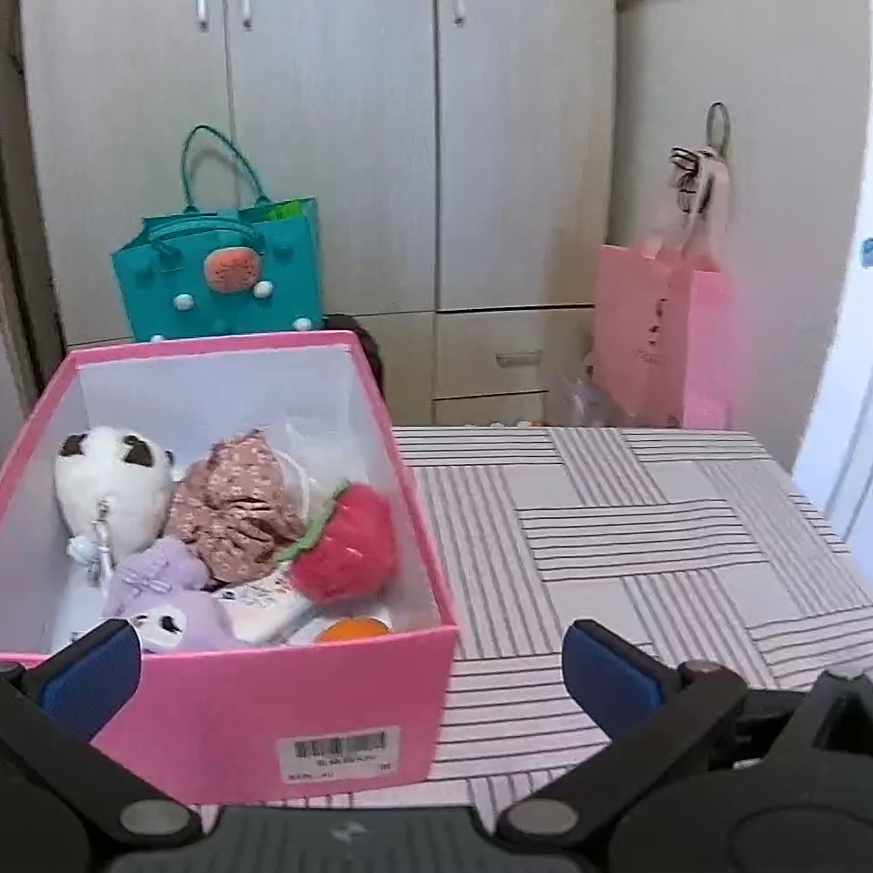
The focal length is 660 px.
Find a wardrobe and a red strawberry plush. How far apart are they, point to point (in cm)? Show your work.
Wardrobe: pixel (416, 78), depth ≈ 97.4 cm
Red strawberry plush: pixel (347, 553), depth ≈ 33.6 cm
Gap in the image plane ≈ 72.0 cm
Depth gap = 97.4 - 33.6 = 63.8 cm
Total distance = √(gap in the image plane² + depth gap²) = √(72.0² + 63.8²) = 96.2 cm
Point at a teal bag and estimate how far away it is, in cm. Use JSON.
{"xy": [220, 270], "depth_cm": 90.0}
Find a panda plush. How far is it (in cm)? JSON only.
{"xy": [112, 474], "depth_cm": 37.5}
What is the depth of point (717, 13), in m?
0.675
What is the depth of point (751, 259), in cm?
73.8
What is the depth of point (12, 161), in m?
1.044
